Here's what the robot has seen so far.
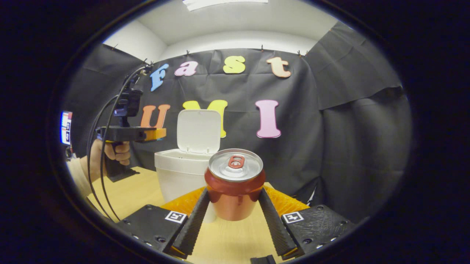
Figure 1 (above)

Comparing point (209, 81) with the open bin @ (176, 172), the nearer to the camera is the open bin @ (176, 172).
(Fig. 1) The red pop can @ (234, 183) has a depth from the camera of 96 mm.
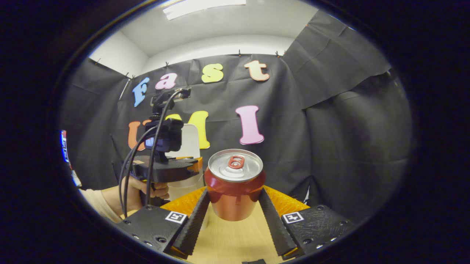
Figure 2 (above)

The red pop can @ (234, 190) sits 94 mm from the camera.
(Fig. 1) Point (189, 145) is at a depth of 481 mm.
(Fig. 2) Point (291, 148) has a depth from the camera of 756 mm.
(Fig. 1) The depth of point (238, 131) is 803 mm.
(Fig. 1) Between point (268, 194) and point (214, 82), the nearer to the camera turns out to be point (268, 194).
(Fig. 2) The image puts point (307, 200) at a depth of 671 mm.
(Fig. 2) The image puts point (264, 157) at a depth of 771 mm.
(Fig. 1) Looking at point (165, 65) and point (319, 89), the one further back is point (165, 65).
